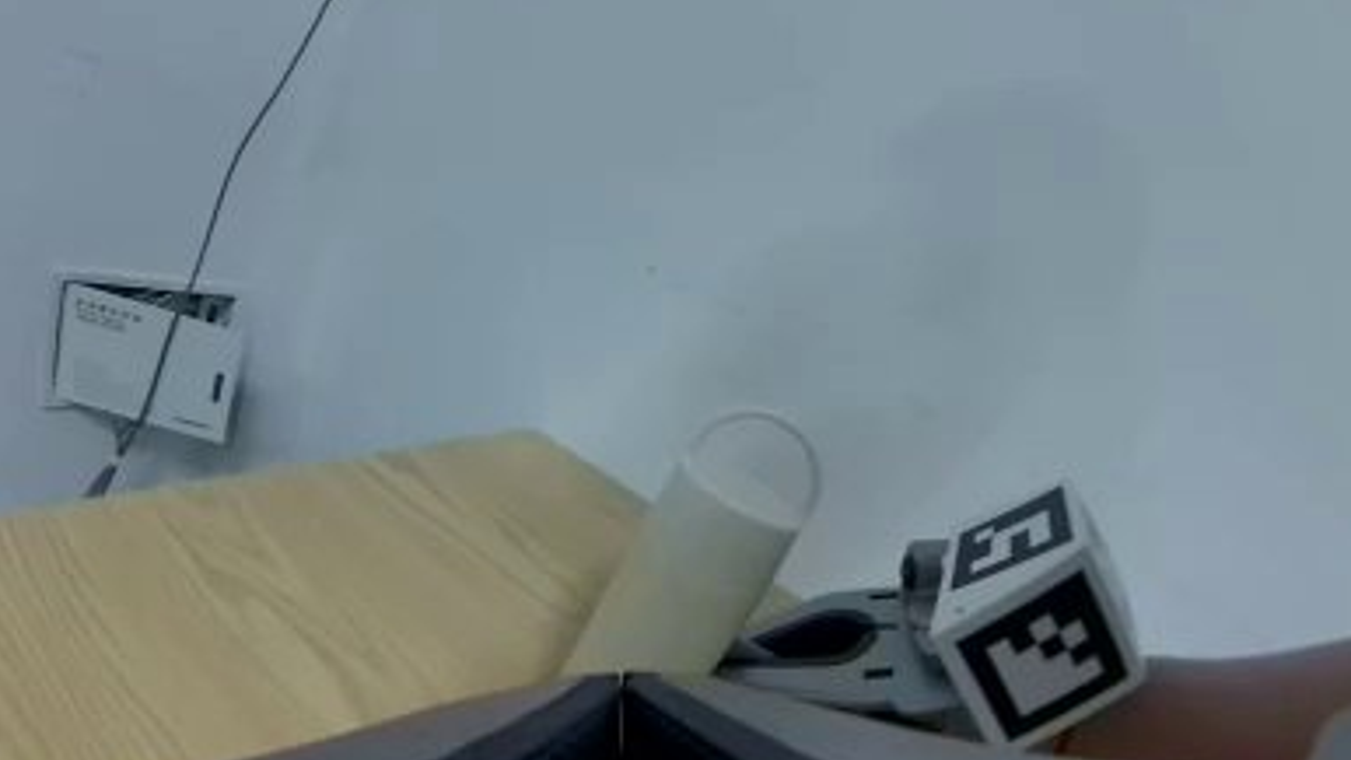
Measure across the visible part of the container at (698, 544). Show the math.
True size ≈ 5.8 cm
Edge pixels: (641, 528), (767, 597)
Size in the image = √((767 - 641)² + (597 - 528)²) = 144 px
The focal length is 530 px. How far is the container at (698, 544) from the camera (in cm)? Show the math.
Distance = focal length × true size / size in the image = 530 × 5.8 / 144 = 21.3 cm
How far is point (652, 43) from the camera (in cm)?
58.4
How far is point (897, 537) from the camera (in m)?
0.509
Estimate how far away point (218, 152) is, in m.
0.653
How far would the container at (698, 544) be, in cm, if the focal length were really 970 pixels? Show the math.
Distance = focal length × true size / size in the image = 970 × 5.8 / 144 = 39.1 cm
